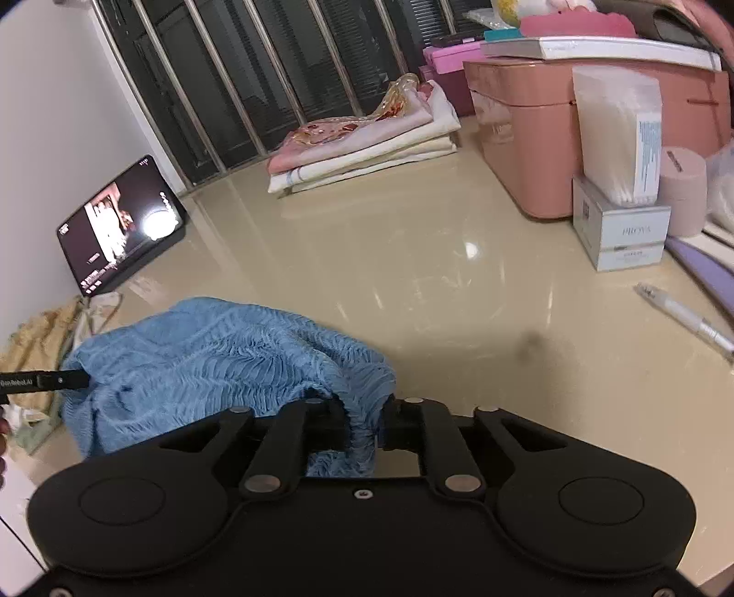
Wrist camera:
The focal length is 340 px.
Question: is there a pink box here
Answer: Yes

Question: Quick one: the white carton or the spot at pixel x=579, y=391, which is farther out from the camera?
Answer: The white carton

